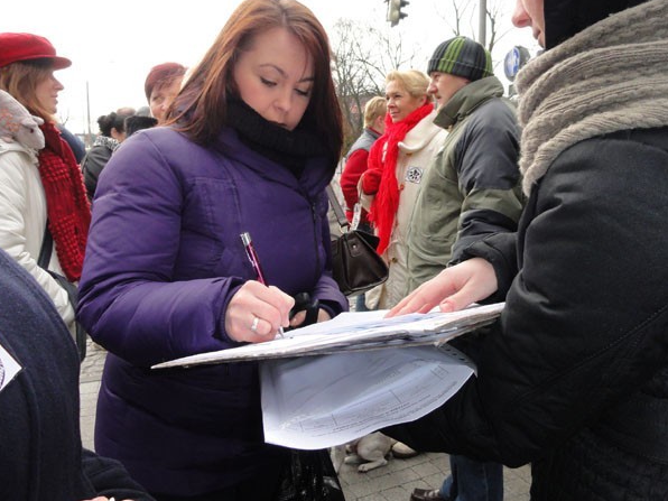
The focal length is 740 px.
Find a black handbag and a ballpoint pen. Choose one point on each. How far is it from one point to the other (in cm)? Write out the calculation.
Black handbag: at (67, 289), depth ≈ 151.2 cm
Ballpoint pen: at (254, 263), depth ≈ 100.6 cm
Difference across the image ≈ 46.7 cm
Depth difference = 151.2 - 100.6 = 50.6 cm
Total distance = sqrt(difference across the image^2 + depth difference^2) = sqrt(46.7^2 + 50.6^2) = 68.9 cm
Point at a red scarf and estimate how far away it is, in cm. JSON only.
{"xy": [64, 201], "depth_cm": 162.2}
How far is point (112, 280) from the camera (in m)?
0.93
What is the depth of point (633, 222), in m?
0.65
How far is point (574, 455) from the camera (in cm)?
77.3
